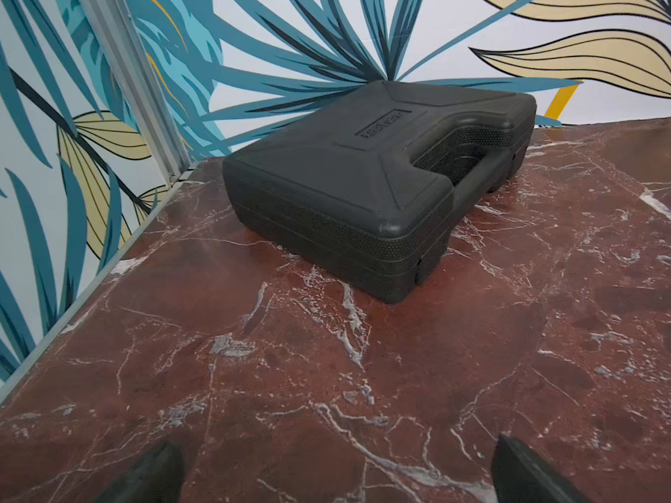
**Question:** Is the black plastic case at <375, 188> to the gripper's left or to its right?
(A) left (B) right
**Answer:** B

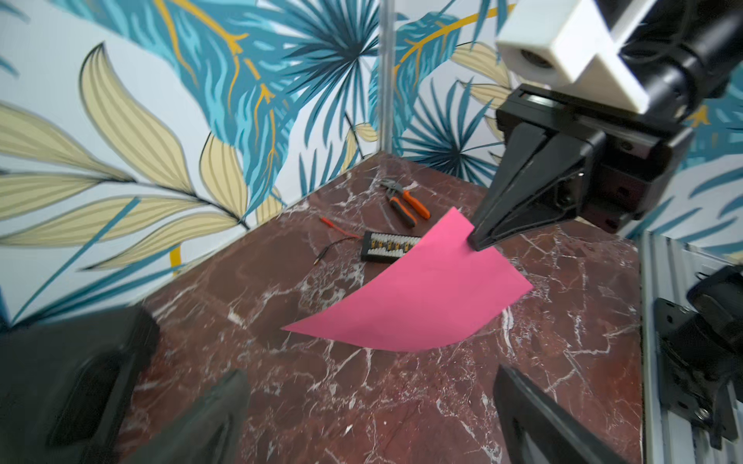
**Question:** Is the square paper at <410, 297> to the gripper's left or to its right?
(A) left (B) right
**Answer:** B

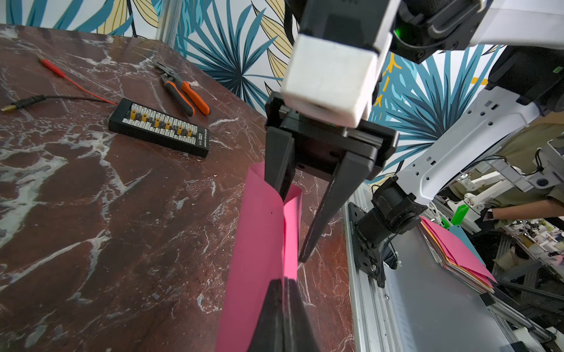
**Question:** Is the black connector board at <158, 127> to the gripper's left or to its right?
(A) right (B) left
**Answer:** B

